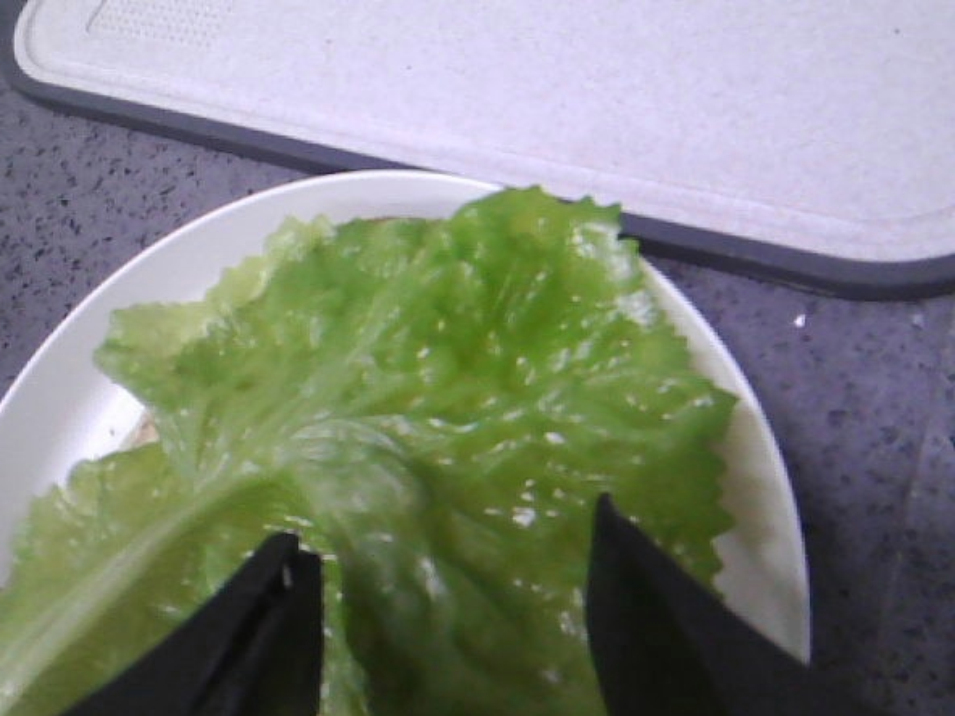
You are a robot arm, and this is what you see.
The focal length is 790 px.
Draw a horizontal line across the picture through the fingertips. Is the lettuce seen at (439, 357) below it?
No.
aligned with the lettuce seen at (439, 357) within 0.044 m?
Yes
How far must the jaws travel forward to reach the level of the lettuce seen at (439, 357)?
About 46 mm.
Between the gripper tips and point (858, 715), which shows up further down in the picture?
Point (858, 715).
